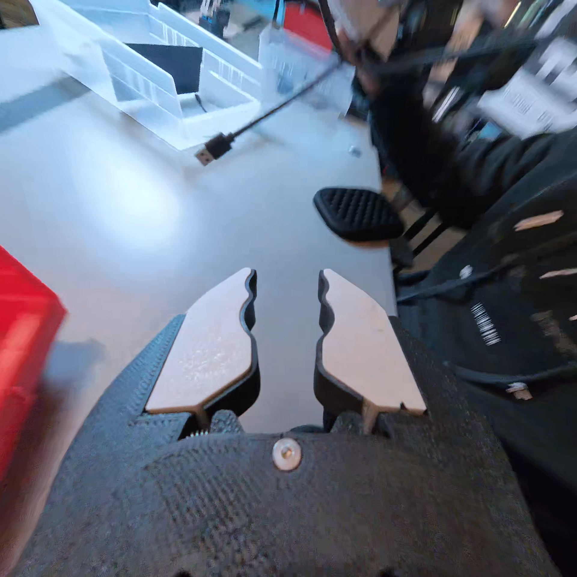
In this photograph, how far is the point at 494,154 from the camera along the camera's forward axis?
366mm

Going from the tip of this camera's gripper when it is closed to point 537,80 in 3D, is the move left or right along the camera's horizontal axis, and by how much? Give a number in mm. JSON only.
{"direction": "right", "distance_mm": 530}

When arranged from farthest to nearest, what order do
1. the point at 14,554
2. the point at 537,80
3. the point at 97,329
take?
1. the point at 537,80
2. the point at 97,329
3. the point at 14,554

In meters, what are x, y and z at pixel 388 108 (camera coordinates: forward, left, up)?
(0.341, -0.141, 0.254)

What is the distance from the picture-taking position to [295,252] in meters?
0.35

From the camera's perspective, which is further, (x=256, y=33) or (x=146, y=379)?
(x=256, y=33)

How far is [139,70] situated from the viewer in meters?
0.33

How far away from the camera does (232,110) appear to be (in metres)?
0.42

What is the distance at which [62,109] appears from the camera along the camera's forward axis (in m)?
0.36

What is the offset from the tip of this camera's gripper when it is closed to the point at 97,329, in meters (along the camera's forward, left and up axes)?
(0.072, 0.171, -0.045)

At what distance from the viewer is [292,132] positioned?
571 millimetres

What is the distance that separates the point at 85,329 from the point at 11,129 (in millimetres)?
314

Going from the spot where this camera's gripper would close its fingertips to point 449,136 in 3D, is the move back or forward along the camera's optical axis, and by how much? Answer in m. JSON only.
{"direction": "forward", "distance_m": 0.247}

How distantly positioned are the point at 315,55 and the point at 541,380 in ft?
3.41

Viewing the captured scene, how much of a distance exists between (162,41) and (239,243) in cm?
50.7

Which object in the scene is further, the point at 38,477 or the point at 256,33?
the point at 256,33

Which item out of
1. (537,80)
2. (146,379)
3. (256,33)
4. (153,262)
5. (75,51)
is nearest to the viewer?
(146,379)

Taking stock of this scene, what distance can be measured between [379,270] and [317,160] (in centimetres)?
30.3

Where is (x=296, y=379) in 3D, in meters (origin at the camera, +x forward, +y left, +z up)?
(0.250, -0.009, -0.094)

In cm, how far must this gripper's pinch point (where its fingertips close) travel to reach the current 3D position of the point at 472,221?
43.0

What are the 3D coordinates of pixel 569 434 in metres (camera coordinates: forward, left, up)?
(0.192, -0.223, -0.116)

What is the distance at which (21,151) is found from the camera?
297 mm

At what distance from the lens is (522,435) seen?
211mm

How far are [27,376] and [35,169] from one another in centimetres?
27.3

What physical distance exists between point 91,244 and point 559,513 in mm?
493

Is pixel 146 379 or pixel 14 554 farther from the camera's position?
pixel 14 554

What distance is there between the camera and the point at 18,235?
24.0 centimetres
